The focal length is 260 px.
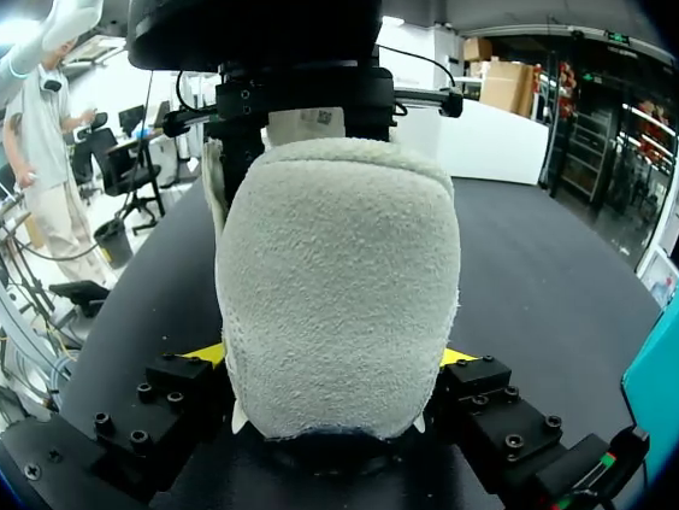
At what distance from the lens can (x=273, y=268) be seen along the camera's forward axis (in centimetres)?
5.7

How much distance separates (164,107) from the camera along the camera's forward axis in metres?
1.447

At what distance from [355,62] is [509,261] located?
0.738ft

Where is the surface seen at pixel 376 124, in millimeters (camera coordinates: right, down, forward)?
(17, -58, 103)

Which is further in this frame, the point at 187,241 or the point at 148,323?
the point at 187,241

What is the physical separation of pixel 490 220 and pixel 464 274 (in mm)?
137

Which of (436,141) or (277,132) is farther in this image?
(436,141)

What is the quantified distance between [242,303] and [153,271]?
18.7cm

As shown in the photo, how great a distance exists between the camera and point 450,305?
6.3cm

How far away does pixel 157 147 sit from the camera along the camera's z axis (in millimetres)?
1843

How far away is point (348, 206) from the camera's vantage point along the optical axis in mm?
54

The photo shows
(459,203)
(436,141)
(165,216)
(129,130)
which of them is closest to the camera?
(165,216)

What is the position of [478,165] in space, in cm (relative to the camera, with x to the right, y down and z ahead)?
(25.8, -16.3, 40.0)

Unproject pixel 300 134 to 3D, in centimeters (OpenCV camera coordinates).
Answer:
(-1.8, -5.5, 10.6)

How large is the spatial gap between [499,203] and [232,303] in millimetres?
398

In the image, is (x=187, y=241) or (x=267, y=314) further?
(x=187, y=241)

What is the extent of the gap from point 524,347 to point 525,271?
0.097 metres

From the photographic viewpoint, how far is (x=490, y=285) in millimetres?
185

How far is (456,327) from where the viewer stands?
0.498 feet

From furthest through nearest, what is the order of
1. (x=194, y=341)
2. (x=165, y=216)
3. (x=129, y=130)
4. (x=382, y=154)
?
1. (x=129, y=130)
2. (x=165, y=216)
3. (x=194, y=341)
4. (x=382, y=154)

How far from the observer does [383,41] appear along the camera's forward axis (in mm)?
3160

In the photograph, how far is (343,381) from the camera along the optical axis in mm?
57

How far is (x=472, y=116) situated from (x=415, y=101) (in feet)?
1.132
